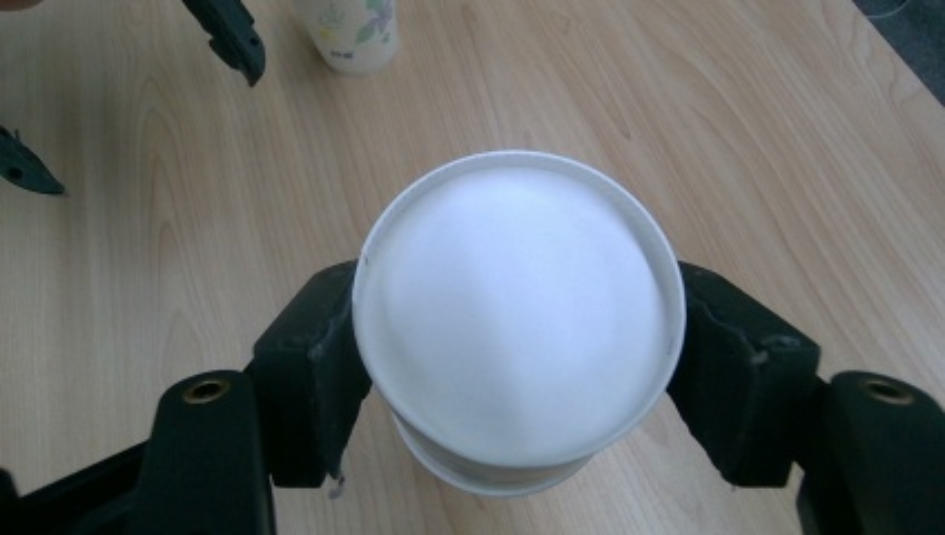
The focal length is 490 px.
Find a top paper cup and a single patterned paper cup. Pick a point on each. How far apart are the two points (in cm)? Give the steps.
Top paper cup: at (518, 306), depth ≈ 8.3 cm
Single patterned paper cup: at (346, 32), depth ≈ 28.4 cm
Gap in the image plane ≈ 16.6 cm
Depth gap = 28.4 − 8.3 = 20.1 cm
Total distance = √(gap in the image plane² + depth gap²) = √(16.6² + 20.1²) = 26.1 cm
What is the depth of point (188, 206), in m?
0.293
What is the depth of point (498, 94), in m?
0.313
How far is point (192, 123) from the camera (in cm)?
31.4
